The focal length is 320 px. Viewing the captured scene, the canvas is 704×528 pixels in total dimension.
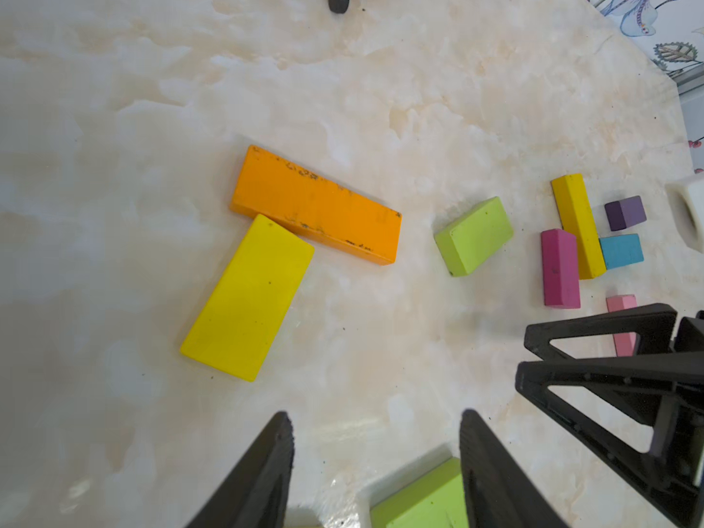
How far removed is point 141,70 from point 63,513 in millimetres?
158

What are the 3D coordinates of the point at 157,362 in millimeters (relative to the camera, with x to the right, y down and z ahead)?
(-75, 36, 136)

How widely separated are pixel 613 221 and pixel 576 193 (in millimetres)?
94

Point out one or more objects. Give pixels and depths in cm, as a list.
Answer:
- short yellow block (247, 297): 13.9 cm
- marble table (71, 116): 13.3 cm
- orange block (316, 205): 15.9 cm
- lime block (473, 235): 20.7 cm

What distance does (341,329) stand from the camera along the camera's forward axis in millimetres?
172

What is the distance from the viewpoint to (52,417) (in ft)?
0.397

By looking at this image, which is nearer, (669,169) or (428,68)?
(428,68)

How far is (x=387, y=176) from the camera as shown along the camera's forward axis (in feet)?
0.654

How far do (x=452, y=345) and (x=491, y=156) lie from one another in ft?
0.480

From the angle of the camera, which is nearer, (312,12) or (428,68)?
(312,12)

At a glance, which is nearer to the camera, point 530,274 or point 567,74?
point 530,274

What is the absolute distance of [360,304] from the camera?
0.179 m

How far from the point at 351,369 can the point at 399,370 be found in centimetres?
3.1

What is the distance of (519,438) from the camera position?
224 mm

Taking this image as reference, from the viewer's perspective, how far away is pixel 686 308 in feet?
1.319

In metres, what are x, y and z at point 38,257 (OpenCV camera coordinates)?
(-0.110, -0.003, 0.124)

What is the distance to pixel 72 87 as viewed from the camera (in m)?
0.134

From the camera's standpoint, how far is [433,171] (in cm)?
21.8
